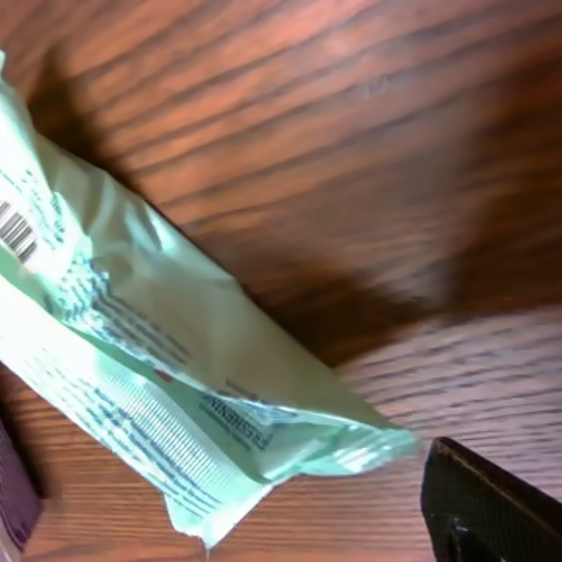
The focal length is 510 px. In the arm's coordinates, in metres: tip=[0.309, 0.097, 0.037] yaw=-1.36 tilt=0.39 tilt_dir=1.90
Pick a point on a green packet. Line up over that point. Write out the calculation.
Green packet: at (89, 295)
Spot straight below the gripper: (239, 403)
Gap right in the image: about -0.035 m
Gap up in the image: about 0.021 m
Image right, in the arm's axes = (cos(yaw), sin(yaw)) = (cos(-1.36), sin(-1.36)) = (0.209, -0.978)
Image up, in the arm's axes = (-sin(yaw), cos(yaw)) = (0.978, 0.209)
Move = gap right * image right + gap up * image up = -0.035 * (0.209, -0.978) + 0.021 * (0.978, 0.209) = (0.013, 0.039) m
New position = tip + move = (0.309, 0.097) + (0.013, 0.039) = (0.322, 0.136) m
Distance to move = sqrt(0.013^2 + 0.039^2) = 0.041 m
Lined up before moving (within 0.02 m)? 0.041 >= 0.02, so no
